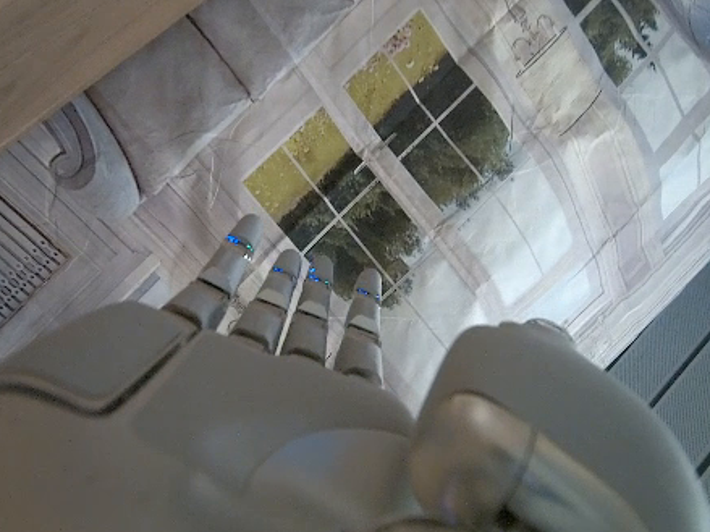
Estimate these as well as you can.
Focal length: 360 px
### How far is the spot at (57, 298) from where the picture was taken?
Options: 82.2in | 17.3in | 37.7in | 179.3in
17.3in

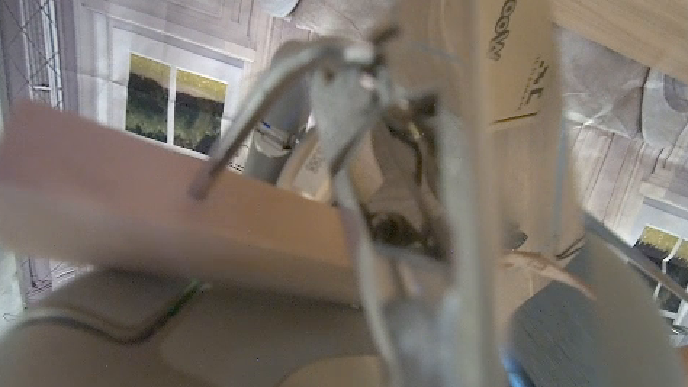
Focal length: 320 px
### How far is the spot at (645, 161) from where the picture was taken?
Options: 20.9in | 40.1in | 10.9in
20.9in

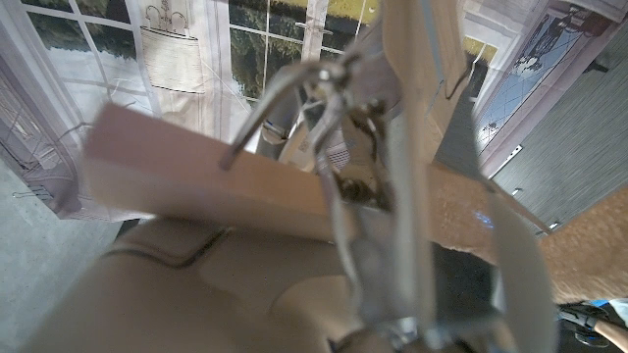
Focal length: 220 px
### How far is the spot at (172, 82) from where the picture was taken?
Options: 19.6in | 80.7in | 39.8in | 163.6in
19.6in

